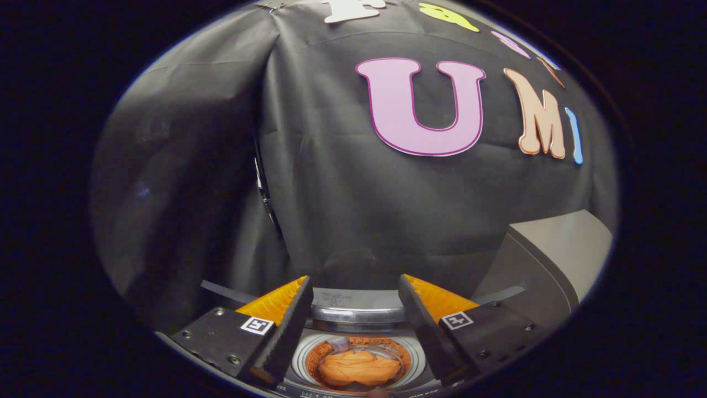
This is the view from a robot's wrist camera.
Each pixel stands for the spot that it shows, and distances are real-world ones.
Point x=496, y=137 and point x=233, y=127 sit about 19 inches from each other.
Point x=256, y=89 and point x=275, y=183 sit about 9 inches from each other.
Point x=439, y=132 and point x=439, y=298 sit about 11 inches from each other.
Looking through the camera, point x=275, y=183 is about 11 inches away.
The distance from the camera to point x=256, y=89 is 9 inches.
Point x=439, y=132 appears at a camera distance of 10 inches.
